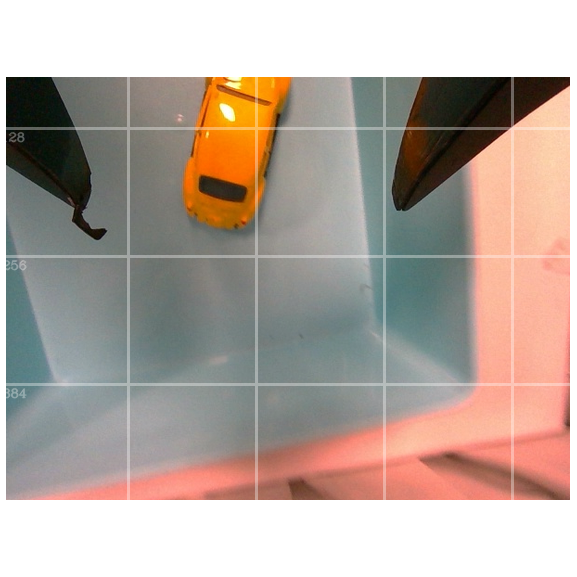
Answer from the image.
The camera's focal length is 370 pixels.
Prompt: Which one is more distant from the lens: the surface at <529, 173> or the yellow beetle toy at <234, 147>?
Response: The surface at <529, 173>.

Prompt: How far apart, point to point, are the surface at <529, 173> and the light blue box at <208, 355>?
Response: ~255 millimeters.

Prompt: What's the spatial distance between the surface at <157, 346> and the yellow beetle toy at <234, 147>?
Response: ~136 millimeters.

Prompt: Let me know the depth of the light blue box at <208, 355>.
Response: ~249 millimeters.

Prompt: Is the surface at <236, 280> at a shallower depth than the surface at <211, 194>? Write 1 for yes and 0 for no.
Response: 0

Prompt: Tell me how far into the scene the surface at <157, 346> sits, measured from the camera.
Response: ~243 millimeters.

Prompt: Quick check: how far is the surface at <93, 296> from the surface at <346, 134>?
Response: ~190 millimeters.

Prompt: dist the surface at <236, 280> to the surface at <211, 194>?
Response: ~61 millimeters.

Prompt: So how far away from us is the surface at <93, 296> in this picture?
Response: ~231 millimeters.

